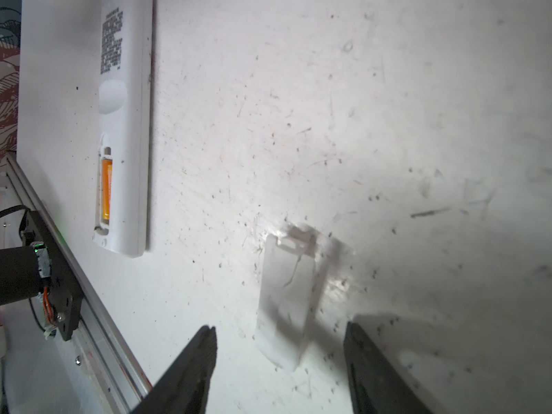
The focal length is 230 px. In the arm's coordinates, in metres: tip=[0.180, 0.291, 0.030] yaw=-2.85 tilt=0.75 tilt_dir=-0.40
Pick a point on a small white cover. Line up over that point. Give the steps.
Small white cover: at (286, 297)
Going straight down, the gripper lands at: (296, 320)
Error right in the picture ~ -0.005 m
Error up in the picture ~ 0.009 m
Picture right, in the arm's axes = (cos(yaw), sin(yaw)) = (cos(-2.85), sin(-2.85)) = (-0.958, -0.287)
Picture up, in the arm's axes = (-sin(yaw), cos(yaw)) = (0.287, -0.958)
Move = error right * picture right + error up * picture up = -0.005 * (-0.958, -0.287) + 0.009 * (0.287, -0.958) = (0.007, -0.007) m
Target = tip + move = (0.180, 0.291) + (0.007, -0.007) = (0.187, 0.284) m
Distance to move = sqrt(0.007**2 + (-0.007)**2) = 0.010 m
Lined up to begin with (within 0.02 m)? 0.010 < 0.02, so yes
